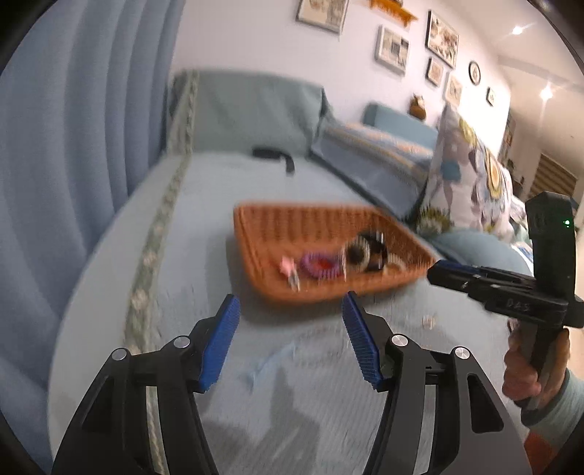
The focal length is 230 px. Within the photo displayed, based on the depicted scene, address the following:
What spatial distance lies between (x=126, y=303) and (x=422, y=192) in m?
0.717

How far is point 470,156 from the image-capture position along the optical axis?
418 mm

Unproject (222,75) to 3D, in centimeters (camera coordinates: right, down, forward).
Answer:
(-34.5, -82.6, 84.6)

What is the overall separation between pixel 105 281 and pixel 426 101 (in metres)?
2.195

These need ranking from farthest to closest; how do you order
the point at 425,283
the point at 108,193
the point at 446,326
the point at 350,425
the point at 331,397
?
the point at 108,193
the point at 425,283
the point at 446,326
the point at 331,397
the point at 350,425

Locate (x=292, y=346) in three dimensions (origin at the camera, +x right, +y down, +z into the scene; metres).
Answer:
(0.001, 0.113, 0.225)

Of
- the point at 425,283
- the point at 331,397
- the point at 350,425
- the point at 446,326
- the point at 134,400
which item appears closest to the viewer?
the point at 134,400

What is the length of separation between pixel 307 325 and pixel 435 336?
192mm

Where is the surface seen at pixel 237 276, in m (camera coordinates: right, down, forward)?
(-0.076, 0.048, 0.300)

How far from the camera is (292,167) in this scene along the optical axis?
852 mm

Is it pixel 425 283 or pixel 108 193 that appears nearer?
pixel 425 283

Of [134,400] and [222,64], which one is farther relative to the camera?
[222,64]

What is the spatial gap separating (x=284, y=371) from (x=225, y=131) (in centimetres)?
105.8

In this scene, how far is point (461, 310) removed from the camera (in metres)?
0.312

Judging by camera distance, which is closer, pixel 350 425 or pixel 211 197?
pixel 350 425

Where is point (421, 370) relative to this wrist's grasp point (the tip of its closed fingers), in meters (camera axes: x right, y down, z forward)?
(0.044, 0.008, -0.074)

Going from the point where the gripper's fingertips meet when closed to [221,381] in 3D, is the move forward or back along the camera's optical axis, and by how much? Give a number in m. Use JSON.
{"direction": "forward", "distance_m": 0.047}

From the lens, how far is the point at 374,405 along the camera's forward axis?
0.173 meters

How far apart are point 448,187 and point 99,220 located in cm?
89.9

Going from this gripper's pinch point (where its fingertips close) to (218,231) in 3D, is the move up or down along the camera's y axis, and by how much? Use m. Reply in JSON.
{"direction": "up", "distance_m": 0.054}

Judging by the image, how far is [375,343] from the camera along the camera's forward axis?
0.075 metres

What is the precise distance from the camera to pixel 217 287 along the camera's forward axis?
0.911ft

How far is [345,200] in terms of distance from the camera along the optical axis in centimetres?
66.5

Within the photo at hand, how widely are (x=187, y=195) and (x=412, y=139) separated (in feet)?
5.229

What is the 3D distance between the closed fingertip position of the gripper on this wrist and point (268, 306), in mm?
146

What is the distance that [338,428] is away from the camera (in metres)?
0.151

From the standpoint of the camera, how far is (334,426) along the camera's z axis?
0.153m
